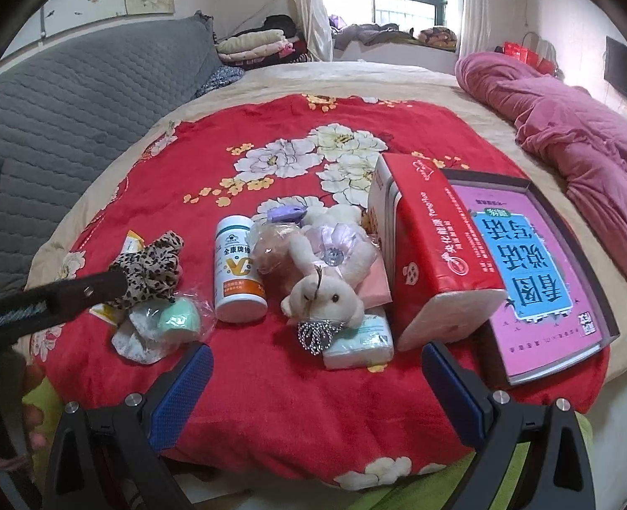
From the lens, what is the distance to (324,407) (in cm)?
16.7

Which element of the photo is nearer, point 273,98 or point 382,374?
point 382,374

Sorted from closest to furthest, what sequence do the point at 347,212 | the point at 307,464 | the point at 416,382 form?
the point at 307,464 → the point at 416,382 → the point at 347,212

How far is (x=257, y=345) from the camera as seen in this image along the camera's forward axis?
0.208 m

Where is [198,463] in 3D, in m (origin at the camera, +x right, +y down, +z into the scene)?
(-0.110, 0.192, 0.161)

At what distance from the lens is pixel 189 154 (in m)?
0.501

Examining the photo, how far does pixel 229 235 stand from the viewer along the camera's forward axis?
0.253 meters

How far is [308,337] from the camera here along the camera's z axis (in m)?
0.164

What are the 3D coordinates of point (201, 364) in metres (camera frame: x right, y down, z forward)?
(-0.050, 0.048, 0.098)

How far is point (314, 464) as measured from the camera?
0.473ft

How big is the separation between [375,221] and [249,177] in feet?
0.795

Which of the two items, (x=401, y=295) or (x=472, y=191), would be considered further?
(x=472, y=191)

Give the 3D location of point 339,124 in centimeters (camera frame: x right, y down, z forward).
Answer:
(5.7, -29.1, 51.5)

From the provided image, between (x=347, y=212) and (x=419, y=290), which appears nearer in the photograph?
(x=419, y=290)

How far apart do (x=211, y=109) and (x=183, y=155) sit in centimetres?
37.6

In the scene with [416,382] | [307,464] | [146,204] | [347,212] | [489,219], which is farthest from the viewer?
[146,204]

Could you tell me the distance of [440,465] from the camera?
151mm

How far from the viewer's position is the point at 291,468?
150 millimetres

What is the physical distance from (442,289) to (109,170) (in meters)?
0.876

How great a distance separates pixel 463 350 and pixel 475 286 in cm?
8.6

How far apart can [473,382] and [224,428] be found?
0.588 feet

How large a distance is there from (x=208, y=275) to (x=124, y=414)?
22.2 cm

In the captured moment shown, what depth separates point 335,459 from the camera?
0.146m
